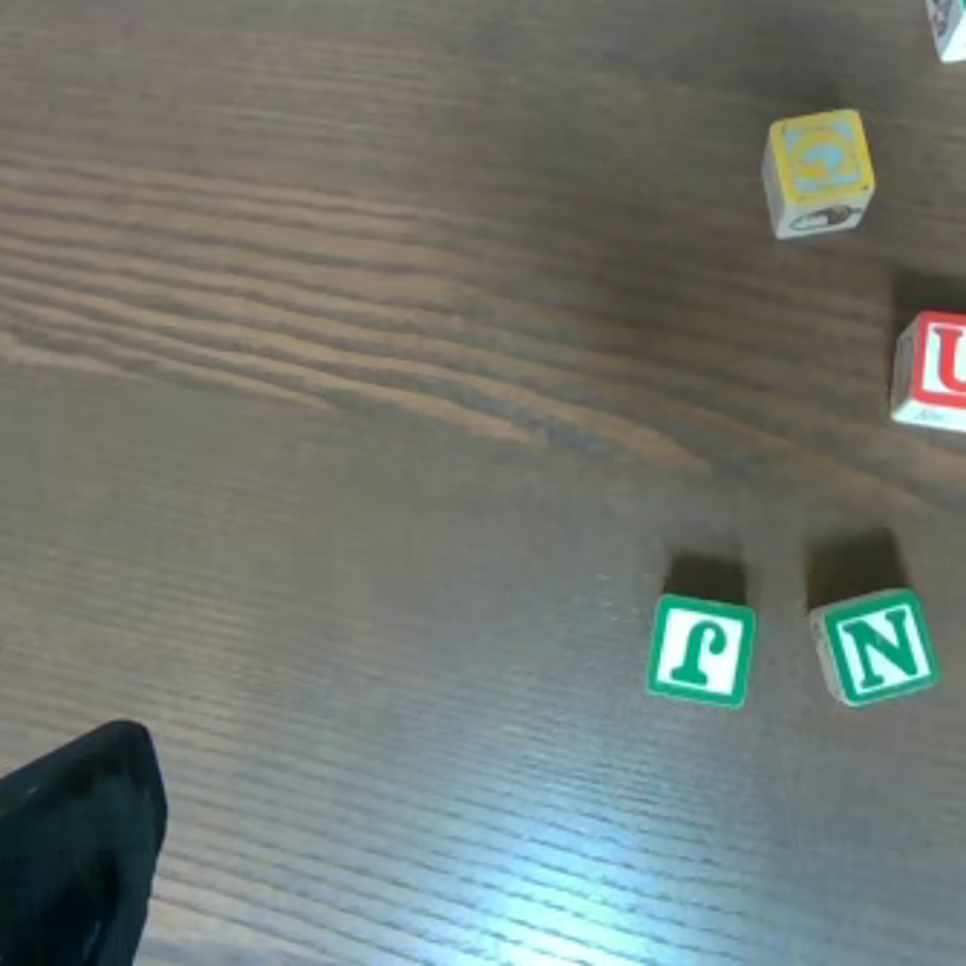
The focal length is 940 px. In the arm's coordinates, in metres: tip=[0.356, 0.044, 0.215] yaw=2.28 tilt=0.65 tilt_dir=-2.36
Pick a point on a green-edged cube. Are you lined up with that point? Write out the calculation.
Green-edged cube: at (702, 630)
Spot straight below the gripper: (638, 676)
Gap right in the picture ~ 0.020 m
Gap up in the picture ~ 0.016 m
Picture right, in the arm's axes = (cos(yaw), sin(yaw)) = (cos(2.28), sin(2.28)) = (-0.651, 0.759)
Picture up, in the arm's axes = (-sin(yaw), cos(yaw)) = (-0.759, -0.651)
Move = gap right * picture right + gap up * picture up = 0.020 * (-0.651, 0.759) + 0.016 * (-0.759, -0.651) = (-0.025, 0.005) m
New position = tip + move = (0.356, 0.044) + (-0.025, 0.005) = (0.331, 0.049) m
Distance to move = sqrt((-0.025)**2 + 0.005**2) = 0.025 m
Lined up (within 0.02 m)? 0.025 >= 0.02, so no
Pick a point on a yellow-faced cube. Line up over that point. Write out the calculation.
Yellow-faced cube: at (817, 157)
Spot straight below the gripper: (638, 676)
Gap right in the picture ~ 0.059 m
Gap up in the picture ~ 0.170 m
Picture right, in the arm's axes = (cos(yaw), sin(yaw)) = (cos(2.28), sin(2.28)) = (-0.651, 0.759)
Picture up, in the arm's axes = (-sin(yaw), cos(yaw)) = (-0.759, -0.651)
Move = gap right * picture right + gap up * picture up = 0.059 * (-0.651, 0.759) + 0.170 * (-0.759, -0.651) = (-0.167, -0.066) m
New position = tip + move = (0.356, 0.044) + (-0.167, -0.066) = (0.189, -0.022) m
Distance to move = sqrt((-0.167)**2 + (-0.066)**2) = 0.180 m
Already lined up (within 0.02 m)? 0.180 >= 0.02, so no
